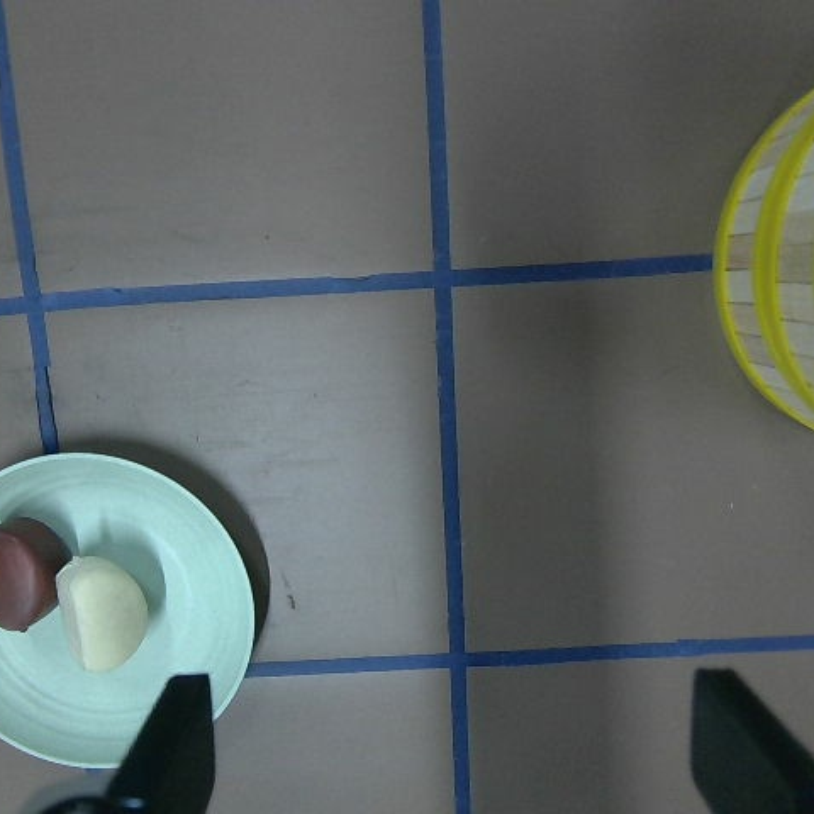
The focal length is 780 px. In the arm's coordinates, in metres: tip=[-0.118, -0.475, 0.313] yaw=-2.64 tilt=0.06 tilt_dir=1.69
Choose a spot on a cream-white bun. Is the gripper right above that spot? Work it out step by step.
Cream-white bun: pixel (105, 611)
Spot straight below the gripper: (418, 420)
Gap right in the picture: about -0.179 m
Gap up in the picture: about -0.102 m
Picture right, in the arm's axes = (cos(yaw), sin(yaw)) = (cos(-2.64), sin(-2.64)) = (-0.877, -0.481)
Picture up, in the arm's axes = (-sin(yaw), cos(yaw)) = (0.481, -0.877)
Move = gap right * picture right + gap up * picture up = -0.179 * (-0.877, -0.481) + (-0.102) * (0.481, -0.877) = (0.108, 0.176) m
Target = tip + move = (-0.118, -0.475) + (0.108, 0.176) = (-0.010, -0.299) m
Distance to move = sqrt(0.108^2 + 0.176^2) = 0.206 m
Lined up (within 0.02 m)? 0.206 >= 0.02, so no
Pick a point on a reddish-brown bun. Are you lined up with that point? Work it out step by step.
Reddish-brown bun: pixel (14, 574)
Spot straight below the gripper: (418, 420)
Gap right in the picture: about -0.233 m
Gap up in the picture: about -0.081 m
Picture right, in the arm's axes = (cos(yaw), sin(yaw)) = (cos(-2.64), sin(-2.64)) = (-0.877, -0.481)
Picture up, in the arm's axes = (-sin(yaw), cos(yaw)) = (0.481, -0.877)
Move = gap right * picture right + gap up * picture up = -0.233 * (-0.877, -0.481) + (-0.081) * (0.481, -0.877) = (0.165, 0.183) m
Target = tip + move = (-0.118, -0.475) + (0.165, 0.183) = (0.047, -0.292) m
Distance to move = sqrt(0.165^2 + 0.183^2) = 0.246 m
Lined up (within 0.02 m)? 0.246 >= 0.02, so no
